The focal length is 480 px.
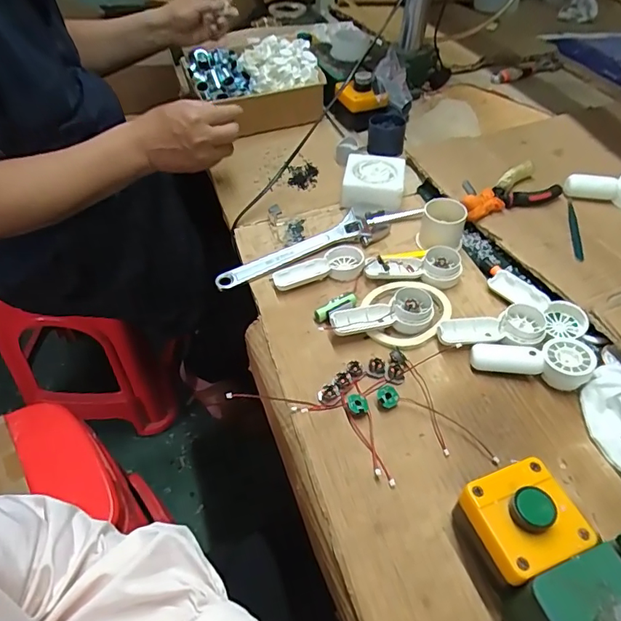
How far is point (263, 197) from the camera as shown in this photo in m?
0.65

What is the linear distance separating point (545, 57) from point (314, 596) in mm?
1120

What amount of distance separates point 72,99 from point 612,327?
28.61 inches

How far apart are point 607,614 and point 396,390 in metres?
0.23

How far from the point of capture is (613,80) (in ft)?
3.22

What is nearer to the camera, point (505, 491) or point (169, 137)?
point (505, 491)

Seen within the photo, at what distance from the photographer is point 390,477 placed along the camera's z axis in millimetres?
411

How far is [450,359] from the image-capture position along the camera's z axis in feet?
1.62

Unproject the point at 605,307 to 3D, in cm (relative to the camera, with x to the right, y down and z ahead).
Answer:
(32.3, -0.3, 52.4)

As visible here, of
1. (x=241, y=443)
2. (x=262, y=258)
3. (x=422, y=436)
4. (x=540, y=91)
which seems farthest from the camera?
(x=241, y=443)

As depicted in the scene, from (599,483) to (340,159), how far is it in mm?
534

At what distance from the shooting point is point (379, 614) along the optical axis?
343 millimetres

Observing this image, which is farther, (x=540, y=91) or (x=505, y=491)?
(x=540, y=91)

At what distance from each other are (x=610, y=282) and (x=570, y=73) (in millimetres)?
649

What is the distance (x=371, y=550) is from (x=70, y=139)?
594mm

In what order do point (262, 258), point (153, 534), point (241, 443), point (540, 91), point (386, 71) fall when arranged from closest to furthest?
point (153, 534) < point (262, 258) < point (386, 71) < point (540, 91) < point (241, 443)

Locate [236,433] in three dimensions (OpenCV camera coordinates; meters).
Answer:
(-0.183, 0.306, 1.186)

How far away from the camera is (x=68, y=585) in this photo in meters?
0.31

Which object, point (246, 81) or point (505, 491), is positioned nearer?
point (505, 491)

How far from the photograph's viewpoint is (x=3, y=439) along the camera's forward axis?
0.69m

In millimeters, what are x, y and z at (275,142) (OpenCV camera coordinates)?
(-57, -276, 786)

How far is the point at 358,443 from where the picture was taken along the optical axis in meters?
0.43

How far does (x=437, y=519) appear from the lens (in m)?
0.39
